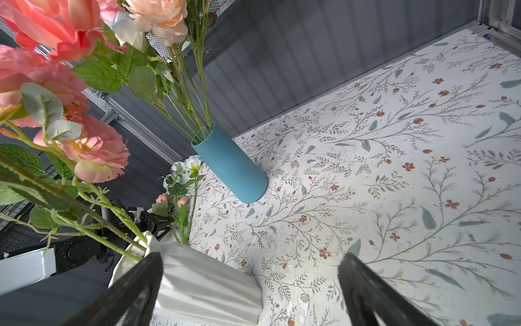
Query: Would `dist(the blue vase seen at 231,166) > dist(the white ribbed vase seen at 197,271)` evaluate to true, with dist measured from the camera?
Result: yes
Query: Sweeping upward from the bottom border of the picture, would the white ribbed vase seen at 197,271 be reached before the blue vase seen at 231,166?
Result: yes
